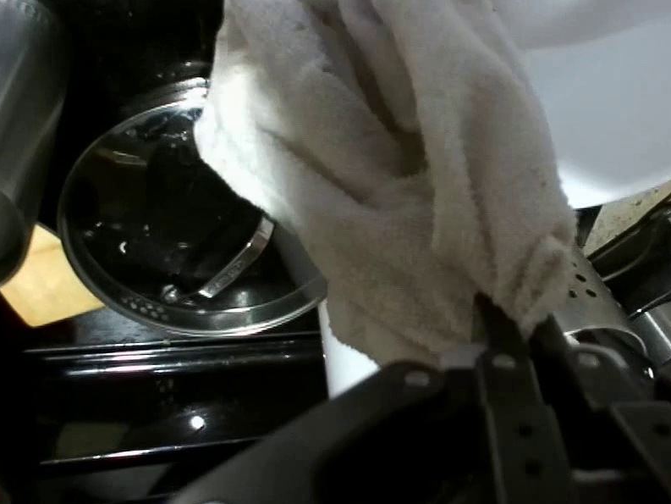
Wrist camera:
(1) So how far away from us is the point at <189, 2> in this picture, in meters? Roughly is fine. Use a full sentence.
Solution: In camera coordinates, the point at <189, 2> has a depth of 0.40 meters.
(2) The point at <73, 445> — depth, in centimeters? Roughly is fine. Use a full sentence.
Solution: From where the picture was taken, the point at <73, 445> is about 53 centimeters away.
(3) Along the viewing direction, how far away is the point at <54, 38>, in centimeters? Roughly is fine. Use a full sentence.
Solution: The distance between the lens and the point at <54, 38> is 37 centimeters.
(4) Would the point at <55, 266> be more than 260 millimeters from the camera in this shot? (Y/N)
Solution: Y.
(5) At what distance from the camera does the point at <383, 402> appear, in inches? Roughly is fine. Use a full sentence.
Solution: The distance between the lens and the point at <383, 402> is 4 inches.
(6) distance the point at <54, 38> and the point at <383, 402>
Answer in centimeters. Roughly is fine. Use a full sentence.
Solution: From the point at <54, 38> to the point at <383, 402> it is 34 centimeters.
